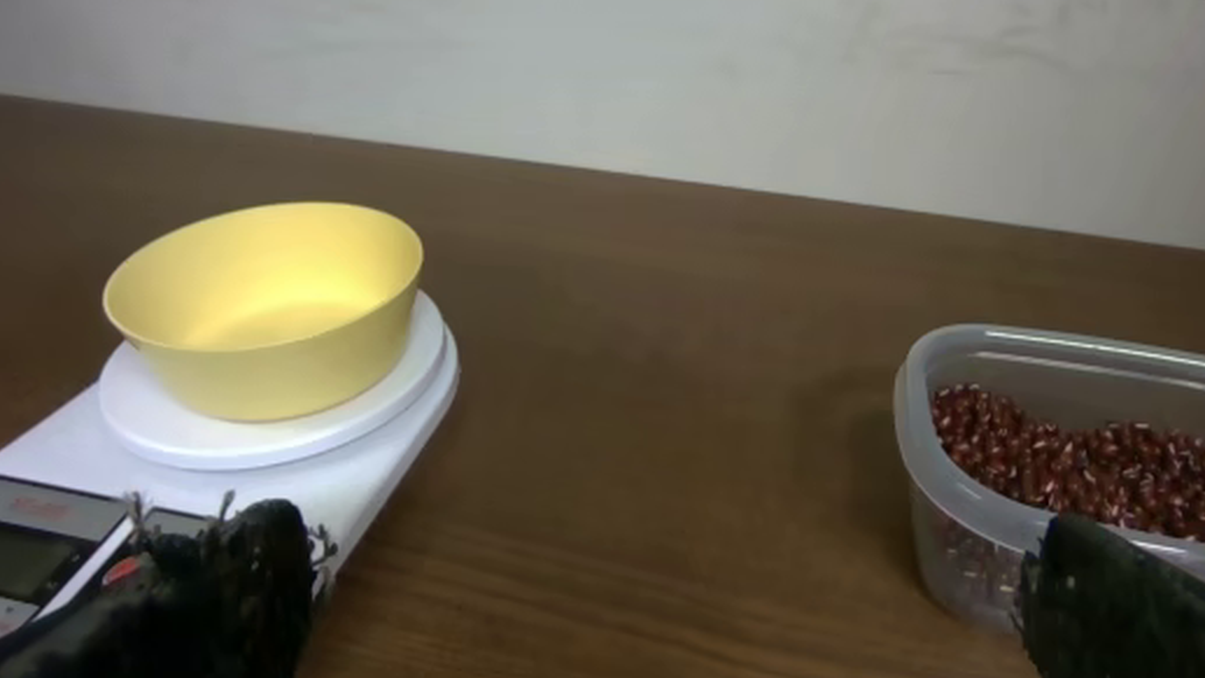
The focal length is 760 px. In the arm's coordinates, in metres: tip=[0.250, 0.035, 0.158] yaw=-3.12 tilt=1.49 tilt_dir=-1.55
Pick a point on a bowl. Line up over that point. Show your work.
Bowl: pixel (257, 304)
Spot straight below the gripper: below the image
Gap right in the image ~ -0.198 m
Gap up in the image ~ 0.237 m
Image right, in the arm's axes = (cos(yaw), sin(yaw)) = (cos(-3.12), sin(-3.12)) = (-1.000, -0.022)
Image up, in the arm's axes = (-sin(yaw), cos(yaw)) = (0.022, -1.000)
Move = gap right * image right + gap up * image up = -0.198 * (-1.000, -0.022) + 0.237 * (0.022, -1.000) = (0.203, -0.233) m
New position = tip + move = (0.250, 0.035) + (0.203, -0.233) = (0.453, -0.198) m
Distance to move = sqrt(0.203**2 + (-0.233)**2) = 0.309 m
Lined up before the move (within 0.02 m)? 0.309 >= 0.02, so no
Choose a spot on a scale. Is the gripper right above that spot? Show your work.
Scale: pixel (36, 525)
Spot straight below the gripper: below the image
Gap right in the image ~ -0.228 m
Gap up in the image ~ 0.125 m
Image right, in the arm's axes = (cos(yaw), sin(yaw)) = (cos(-3.12), sin(-3.12)) = (-1.000, -0.022)
Image up, in the arm's axes = (-sin(yaw), cos(yaw)) = (0.022, -1.000)
Move = gap right * image right + gap up * image up = -0.228 * (-1.000, -0.022) + 0.125 * (0.022, -1.000) = (0.231, -0.120) m
New position = tip + move = (0.250, 0.035) + (0.231, -0.120) = (0.481, -0.085) m
Distance to move = sqrt(0.231**2 + (-0.120)**2) = 0.260 m
Lined up (within 0.02 m)? 0.260 >= 0.02, so no
